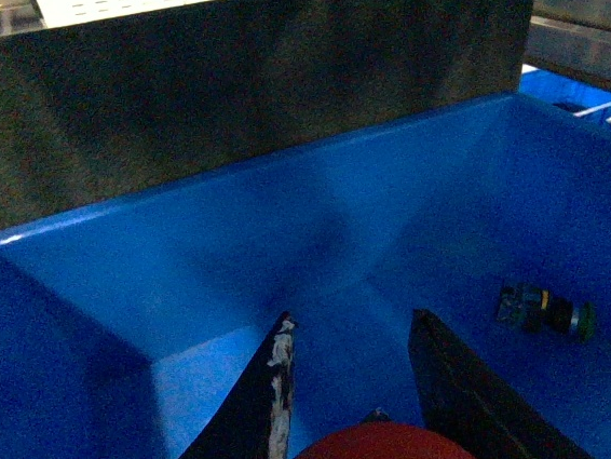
- depth reading for the red button at (x=385, y=455): 6.4 cm.
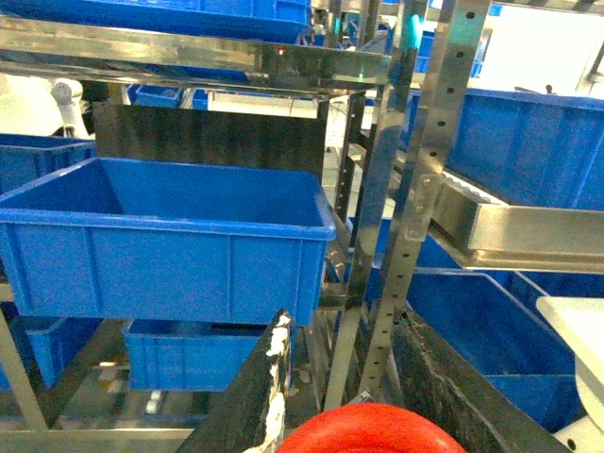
- depth reading for the red button at (x=364, y=430): 7.1 cm.
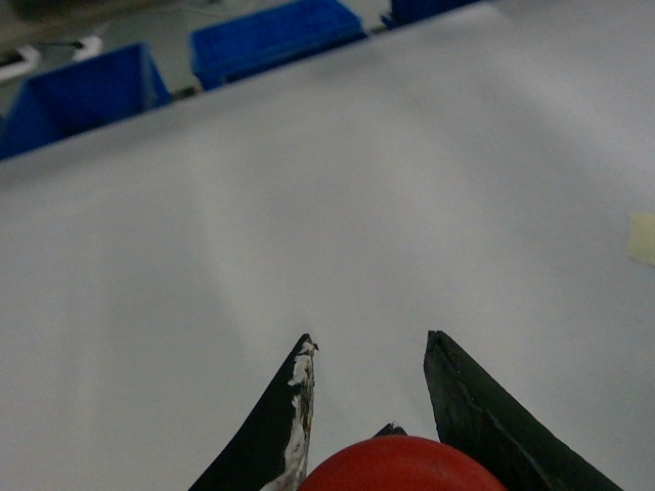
- depth reading for the red mushroom cap at (x=394, y=465): 6.0 cm.
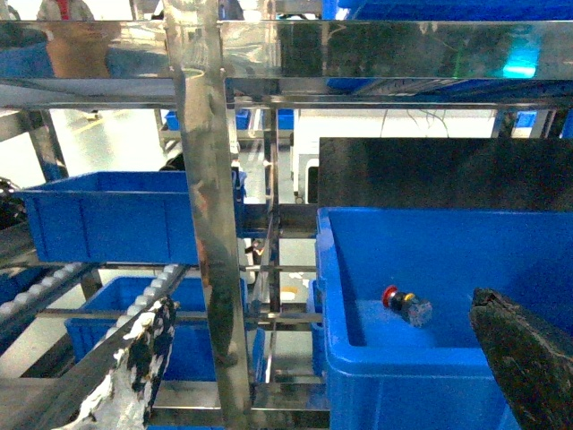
- depth reading for the roller rack at (x=53, y=296): 69.8 cm.
